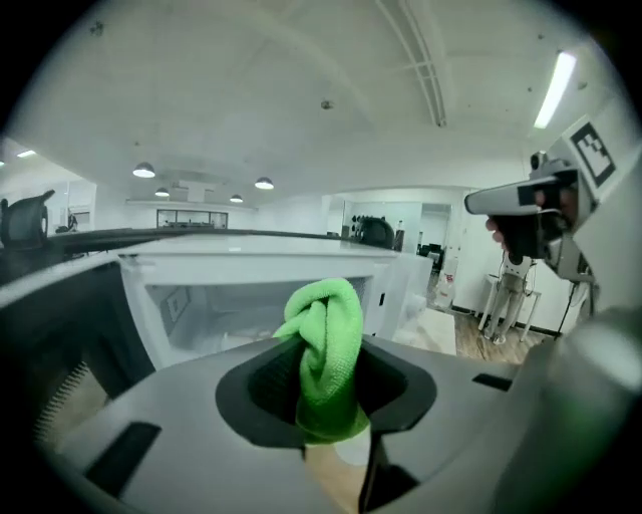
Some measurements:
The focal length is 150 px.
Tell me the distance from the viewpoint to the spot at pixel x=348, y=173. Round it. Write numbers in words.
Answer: Eleven feet
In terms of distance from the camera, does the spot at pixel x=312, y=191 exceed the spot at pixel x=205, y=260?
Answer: Yes
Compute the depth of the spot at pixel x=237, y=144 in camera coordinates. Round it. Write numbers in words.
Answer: Eleven feet
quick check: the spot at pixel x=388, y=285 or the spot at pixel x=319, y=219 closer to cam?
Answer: The spot at pixel x=388, y=285
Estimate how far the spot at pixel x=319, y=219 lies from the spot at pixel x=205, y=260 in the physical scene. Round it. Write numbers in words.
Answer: Fifteen feet
